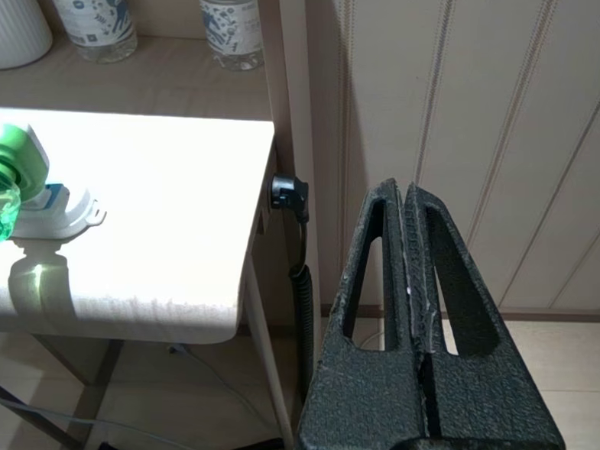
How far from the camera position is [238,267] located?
394mm

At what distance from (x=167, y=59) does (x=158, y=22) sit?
0.039 meters

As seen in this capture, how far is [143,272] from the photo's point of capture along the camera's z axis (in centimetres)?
40.0

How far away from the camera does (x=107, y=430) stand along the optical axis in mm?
1075

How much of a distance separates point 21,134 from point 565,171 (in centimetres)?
63.1

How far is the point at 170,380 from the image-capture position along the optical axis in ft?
3.722

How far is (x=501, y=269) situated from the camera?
88.1 cm

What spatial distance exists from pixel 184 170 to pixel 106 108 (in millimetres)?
144

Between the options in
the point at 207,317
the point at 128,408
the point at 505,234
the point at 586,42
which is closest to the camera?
the point at 207,317

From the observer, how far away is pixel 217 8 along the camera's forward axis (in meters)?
0.504

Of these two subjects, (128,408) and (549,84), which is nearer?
(549,84)

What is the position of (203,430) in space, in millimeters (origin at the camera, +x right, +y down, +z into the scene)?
(-197, 432, 1076)

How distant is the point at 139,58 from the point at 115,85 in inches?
1.85

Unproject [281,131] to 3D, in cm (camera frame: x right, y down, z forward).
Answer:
(-1.6, -9.0, 48.2)

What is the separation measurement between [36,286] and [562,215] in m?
0.682

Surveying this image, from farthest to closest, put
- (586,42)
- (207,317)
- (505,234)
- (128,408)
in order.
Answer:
(128,408) → (505,234) → (586,42) → (207,317)

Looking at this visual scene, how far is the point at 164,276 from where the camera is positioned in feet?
1.301

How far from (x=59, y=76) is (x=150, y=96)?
4.26 inches

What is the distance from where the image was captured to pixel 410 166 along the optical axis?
68.9 cm

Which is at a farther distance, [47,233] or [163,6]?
[163,6]

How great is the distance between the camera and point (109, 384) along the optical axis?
3.735 feet

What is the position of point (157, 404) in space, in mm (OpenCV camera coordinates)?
(-300, 386, 1111)

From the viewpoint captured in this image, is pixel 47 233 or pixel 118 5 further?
pixel 118 5
